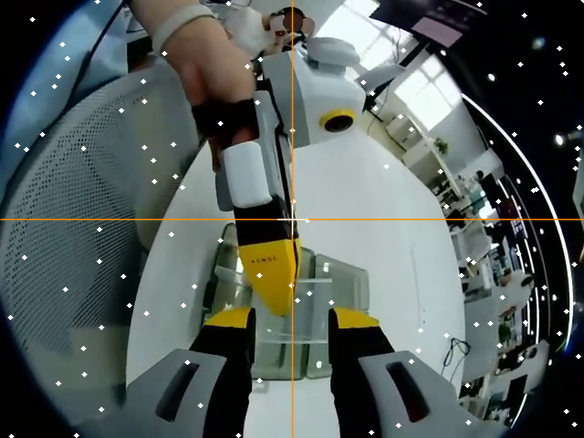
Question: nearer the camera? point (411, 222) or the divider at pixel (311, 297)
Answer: the divider at pixel (311, 297)

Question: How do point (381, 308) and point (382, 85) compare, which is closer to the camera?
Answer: point (381, 308)

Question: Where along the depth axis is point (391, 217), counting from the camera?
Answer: ~486 mm

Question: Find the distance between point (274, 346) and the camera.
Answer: ~204 mm

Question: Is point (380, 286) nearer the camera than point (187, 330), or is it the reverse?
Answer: point (187, 330)

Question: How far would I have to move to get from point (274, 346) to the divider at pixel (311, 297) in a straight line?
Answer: ~80 mm

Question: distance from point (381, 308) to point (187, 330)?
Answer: ~333 mm

